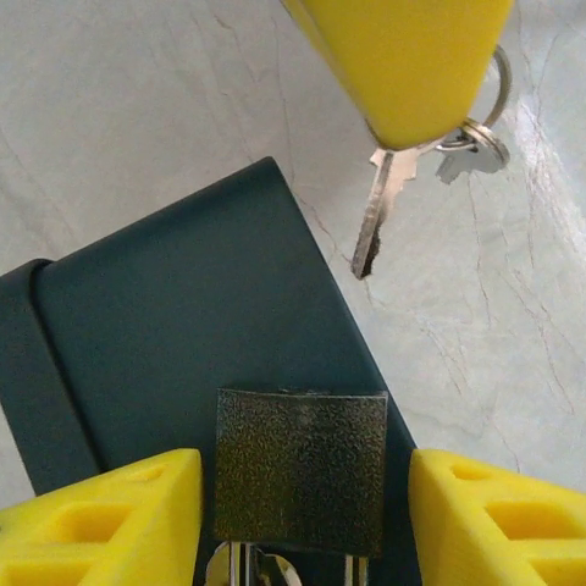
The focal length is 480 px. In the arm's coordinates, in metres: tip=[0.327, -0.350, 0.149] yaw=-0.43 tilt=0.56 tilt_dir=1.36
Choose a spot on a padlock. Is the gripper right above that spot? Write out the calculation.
Padlock: at (300, 469)
Spot straight below the gripper: (307, 475)
Offset right in the picture: about 0.001 m
Offset up in the picture: about 0.004 m
Picture right, in the arm's axes = (cos(yaw), sin(yaw)) = (cos(-0.43), sin(-0.43)) = (0.909, -0.417)
Picture up, in the arm's axes = (-sin(yaw), cos(yaw)) = (0.417, 0.909)
Move = offset right * picture right + offset up * picture up = 0.001 * (0.909, -0.417) + 0.004 * (0.417, 0.909) = (0.003, 0.003) m
Goal = tip + move = (0.327, -0.350) + (0.003, 0.003) = (0.330, -0.347) m
Distance to move = sqrt(0.003^2 + 0.003^2) = 0.004 m
Lined up (within 0.02 m)? 0.004 < 0.02, so yes
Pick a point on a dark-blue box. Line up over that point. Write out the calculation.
Dark-blue box: at (153, 318)
Spot straight below the gripper: (307, 475)
Offset right in the picture: about -0.035 m
Offset up in the picture: about 0.031 m
Picture right, in the arm's axes = (cos(yaw), sin(yaw)) = (cos(-0.43), sin(-0.43)) = (0.909, -0.417)
Picture up, in the arm's axes = (-sin(yaw), cos(yaw)) = (0.417, 0.909)
Move = offset right * picture right + offset up * picture up = -0.035 * (0.909, -0.417) + 0.031 * (0.417, 0.909) = (-0.019, 0.043) m
Goal = tip + move = (0.327, -0.350) + (-0.019, 0.043) = (0.308, -0.307) m
Distance to move = sqrt((-0.019)^2 + 0.043^2) = 0.047 m
Lined up before moving (within 0.02 m)? 0.047 >= 0.02, so no
